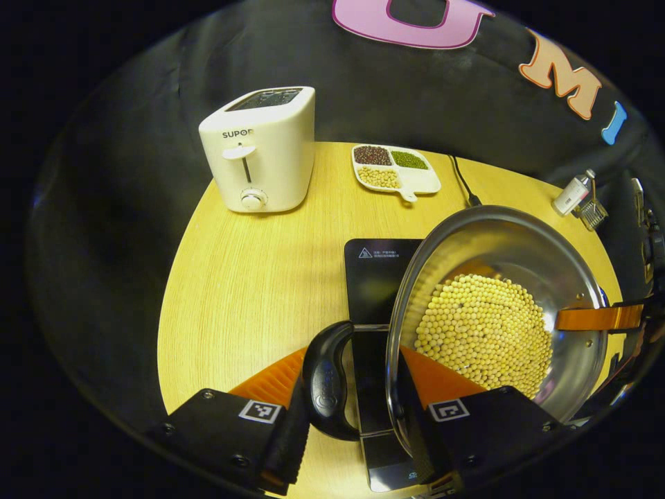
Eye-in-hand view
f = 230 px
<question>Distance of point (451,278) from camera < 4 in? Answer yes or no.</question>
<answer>no</answer>
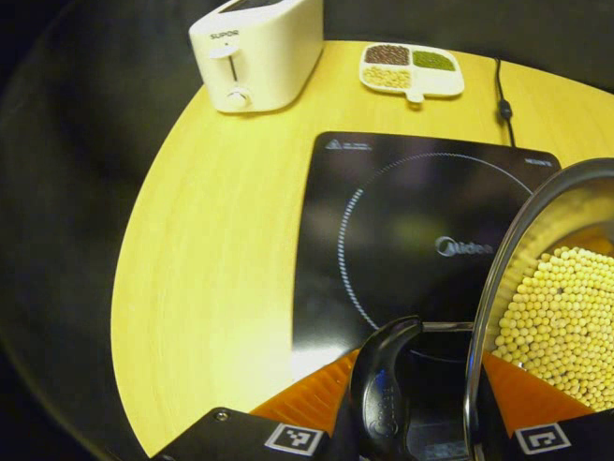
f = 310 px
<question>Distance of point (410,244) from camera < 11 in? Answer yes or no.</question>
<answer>yes</answer>
